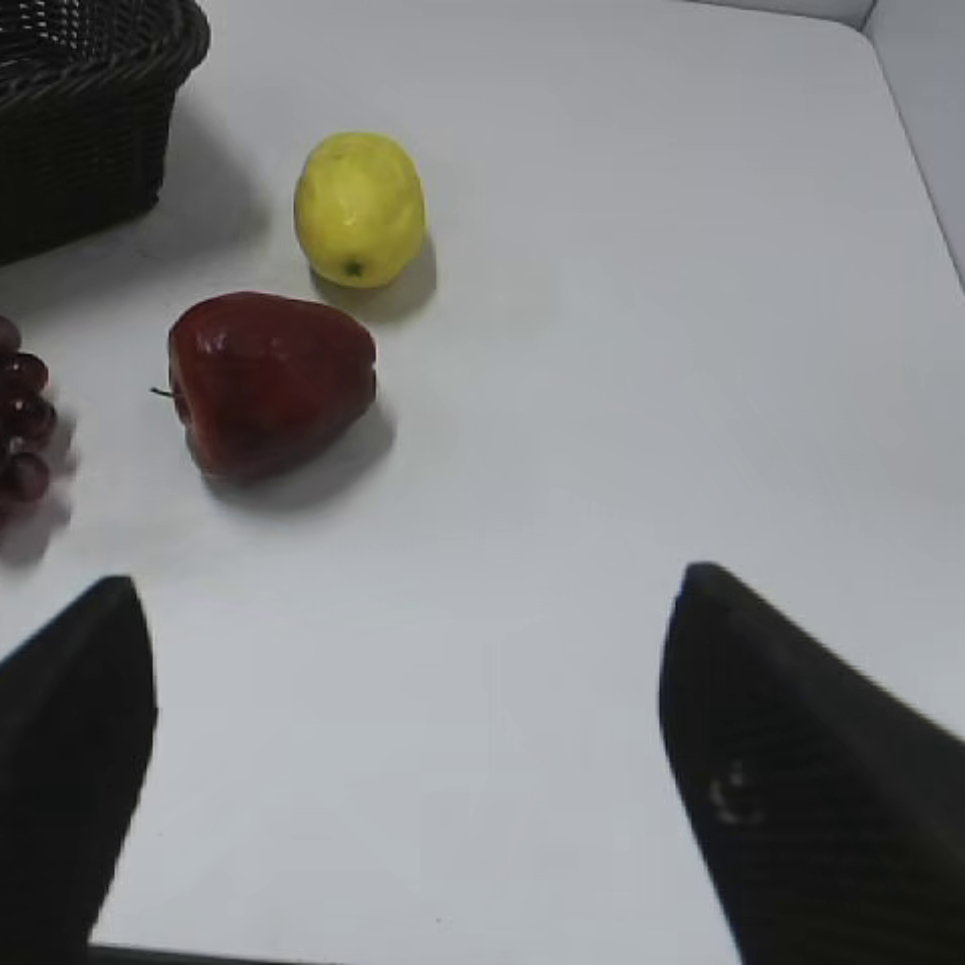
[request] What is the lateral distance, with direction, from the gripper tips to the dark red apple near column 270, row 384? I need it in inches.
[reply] left 1.9
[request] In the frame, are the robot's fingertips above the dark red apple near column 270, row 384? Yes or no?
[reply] no
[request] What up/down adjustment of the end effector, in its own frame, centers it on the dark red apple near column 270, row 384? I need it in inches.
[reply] down 2.2
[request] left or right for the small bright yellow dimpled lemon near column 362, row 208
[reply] left
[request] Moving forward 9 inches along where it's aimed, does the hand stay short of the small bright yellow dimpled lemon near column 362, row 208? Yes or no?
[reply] yes
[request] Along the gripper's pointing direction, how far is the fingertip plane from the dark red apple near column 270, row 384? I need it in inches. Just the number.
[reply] 9.4
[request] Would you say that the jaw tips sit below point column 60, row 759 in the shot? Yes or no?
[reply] no
